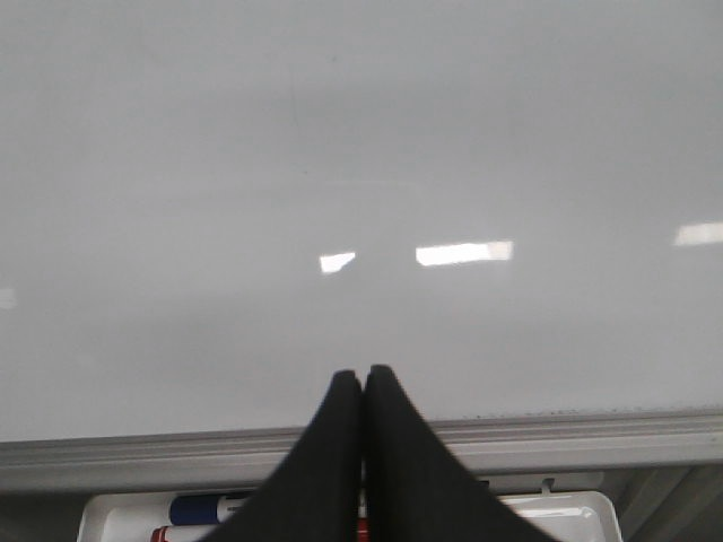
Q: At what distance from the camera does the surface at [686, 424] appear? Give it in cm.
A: Estimated at 19.9 centimeters.
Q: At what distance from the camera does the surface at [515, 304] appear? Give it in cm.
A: Estimated at 21.6 centimeters.
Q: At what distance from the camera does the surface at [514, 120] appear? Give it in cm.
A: Estimated at 23.5 centimeters.
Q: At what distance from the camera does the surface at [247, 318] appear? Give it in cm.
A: Estimated at 21.8 centimeters.
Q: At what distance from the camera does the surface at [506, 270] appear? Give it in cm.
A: Estimated at 22.1 centimeters.
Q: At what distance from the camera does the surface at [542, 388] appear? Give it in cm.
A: Estimated at 21.0 centimeters.
